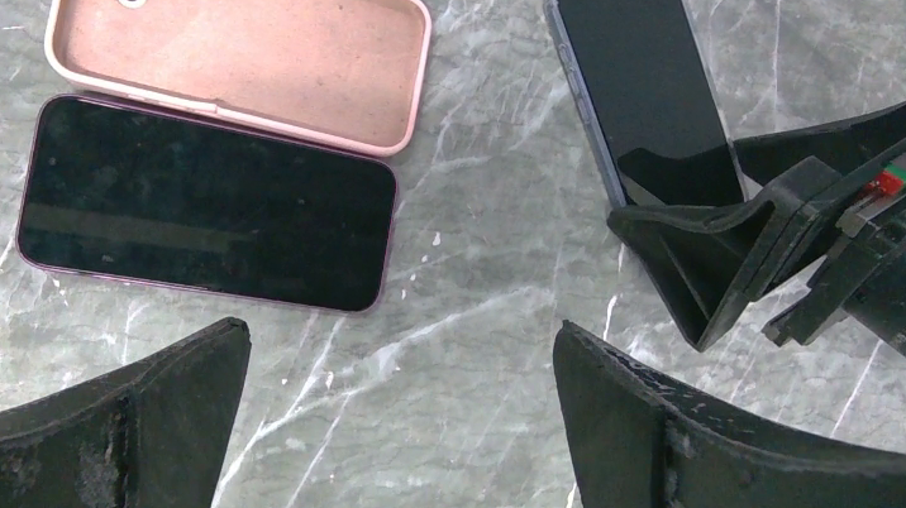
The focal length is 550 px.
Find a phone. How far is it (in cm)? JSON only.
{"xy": [179, 201], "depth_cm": 22.8}
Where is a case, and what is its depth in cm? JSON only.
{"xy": [271, 43], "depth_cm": 24.0}
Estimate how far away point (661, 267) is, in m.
0.260
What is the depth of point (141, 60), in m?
0.228
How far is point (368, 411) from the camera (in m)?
0.255
